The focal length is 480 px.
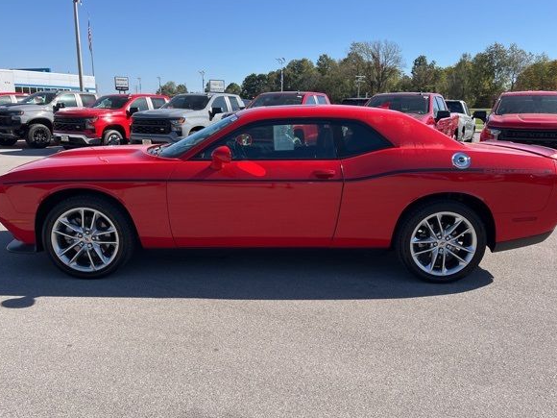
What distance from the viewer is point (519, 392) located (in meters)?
2.77

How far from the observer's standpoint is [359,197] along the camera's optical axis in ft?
13.6

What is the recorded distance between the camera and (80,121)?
533 inches

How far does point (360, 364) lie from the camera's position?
304cm

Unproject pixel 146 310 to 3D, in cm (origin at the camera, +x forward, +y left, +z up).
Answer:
(378, 103, -79)

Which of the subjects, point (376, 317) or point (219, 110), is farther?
point (219, 110)

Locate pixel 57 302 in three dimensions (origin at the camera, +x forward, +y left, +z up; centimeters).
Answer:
(391, 178, -75)

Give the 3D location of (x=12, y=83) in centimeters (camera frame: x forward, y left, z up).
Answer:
(5662, 3124, 1475)

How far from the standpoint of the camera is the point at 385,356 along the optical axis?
3132 millimetres

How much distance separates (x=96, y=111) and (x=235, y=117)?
10643 millimetres

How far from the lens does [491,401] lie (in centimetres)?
269

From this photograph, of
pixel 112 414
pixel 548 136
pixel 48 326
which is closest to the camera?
pixel 112 414

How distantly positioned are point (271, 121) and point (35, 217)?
2.27 m

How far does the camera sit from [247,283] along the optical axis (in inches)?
170

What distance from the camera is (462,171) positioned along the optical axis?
4185 millimetres

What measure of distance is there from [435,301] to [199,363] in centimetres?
205

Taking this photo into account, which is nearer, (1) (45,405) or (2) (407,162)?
(1) (45,405)

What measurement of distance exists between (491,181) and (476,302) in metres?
1.05

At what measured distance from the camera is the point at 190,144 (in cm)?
450

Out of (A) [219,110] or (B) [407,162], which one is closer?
(B) [407,162]

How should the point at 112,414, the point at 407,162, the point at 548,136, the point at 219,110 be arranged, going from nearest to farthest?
the point at 112,414 < the point at 407,162 < the point at 548,136 < the point at 219,110

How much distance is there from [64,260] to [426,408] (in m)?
3.28

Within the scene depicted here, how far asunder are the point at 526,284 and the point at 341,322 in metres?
1.95
